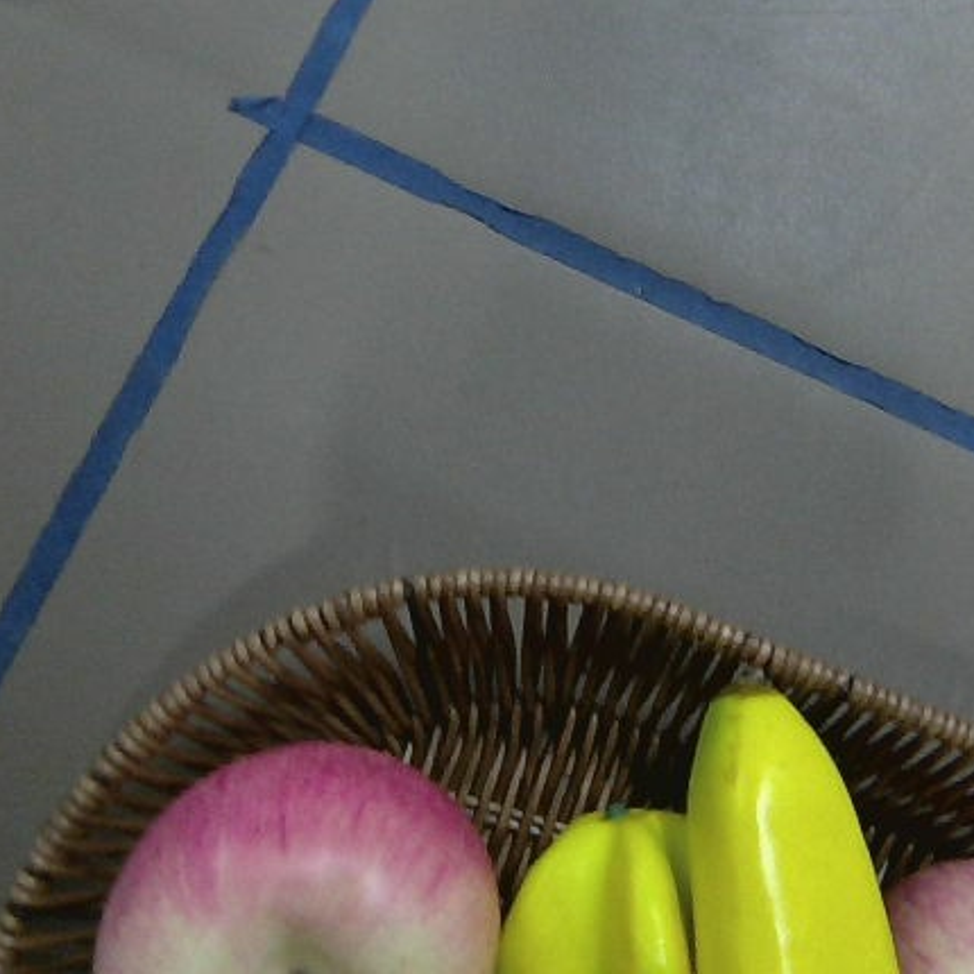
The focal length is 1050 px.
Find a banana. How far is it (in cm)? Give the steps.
Pixel: (782, 873)
Opposite edges: (689, 834), (859, 822)
Size in pixels = sqrt((859 - 689)^2 + (834 - 822)^2) = 170 px
True size ≈ 3.4 cm
Distance from the camera = focal length * true size / size in pixels = 1050 * 3.4 / 170 = 21.0 cm
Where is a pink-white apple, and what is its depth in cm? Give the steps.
Pixel: (309, 859)
Opposite edges: (130, 858), (488, 858)
Size in pixels = 488 - 130 = 358 px
True size ≈ 7.3 cm
Distance from the camera = focal length * true size / size in pixels = 1050 * 7.3 / 358 = 21.4 cm
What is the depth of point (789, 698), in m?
0.251
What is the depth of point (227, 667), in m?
0.239
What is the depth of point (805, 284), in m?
0.307
